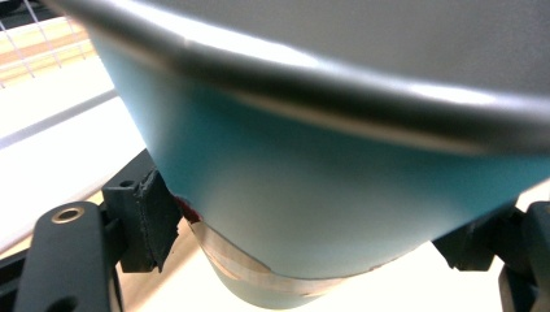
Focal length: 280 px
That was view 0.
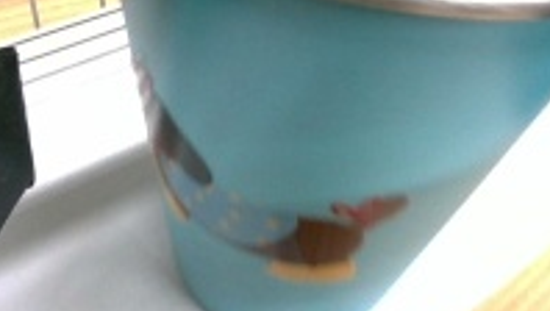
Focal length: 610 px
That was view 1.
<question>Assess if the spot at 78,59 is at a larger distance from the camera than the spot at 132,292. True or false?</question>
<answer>True</answer>
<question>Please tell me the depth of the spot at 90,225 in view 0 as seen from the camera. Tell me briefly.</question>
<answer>6.7 cm from the camera.</answer>
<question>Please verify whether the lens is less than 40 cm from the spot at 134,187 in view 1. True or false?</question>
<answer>True</answer>
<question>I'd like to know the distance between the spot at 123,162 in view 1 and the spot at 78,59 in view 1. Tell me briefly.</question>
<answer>I'd say 5.1 cm.</answer>
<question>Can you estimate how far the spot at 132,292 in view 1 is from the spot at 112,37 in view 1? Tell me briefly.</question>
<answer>About 10.1 cm apart.</answer>
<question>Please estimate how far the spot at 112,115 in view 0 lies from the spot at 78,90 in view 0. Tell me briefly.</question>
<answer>Roughly 5.7 cm in a straight line.</answer>
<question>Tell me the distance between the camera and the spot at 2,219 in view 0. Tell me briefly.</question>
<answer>Estimated at 18.8 cm.</answer>
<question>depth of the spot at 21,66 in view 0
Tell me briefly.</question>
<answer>It's about 32.2 cm away.</answer>
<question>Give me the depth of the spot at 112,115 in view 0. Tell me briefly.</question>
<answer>Roughly 26.1 cm.</answer>
